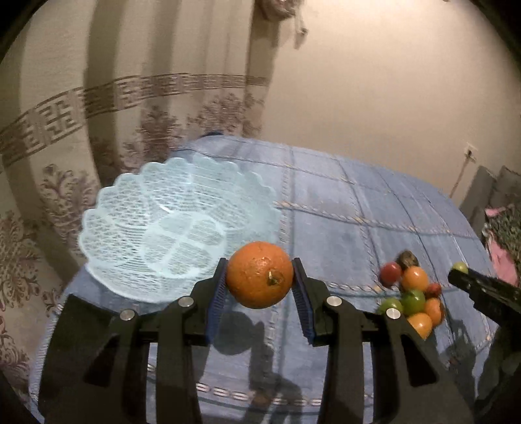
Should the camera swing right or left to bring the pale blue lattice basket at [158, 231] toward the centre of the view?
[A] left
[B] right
[A]
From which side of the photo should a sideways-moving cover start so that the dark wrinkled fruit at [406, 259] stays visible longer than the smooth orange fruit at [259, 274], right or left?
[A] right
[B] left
[B]
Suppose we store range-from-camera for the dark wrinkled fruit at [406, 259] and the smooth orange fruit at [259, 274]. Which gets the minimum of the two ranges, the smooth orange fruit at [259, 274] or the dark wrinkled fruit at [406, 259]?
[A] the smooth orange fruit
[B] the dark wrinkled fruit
[A]
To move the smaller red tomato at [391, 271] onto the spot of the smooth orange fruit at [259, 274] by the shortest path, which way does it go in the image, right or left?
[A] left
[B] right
[A]
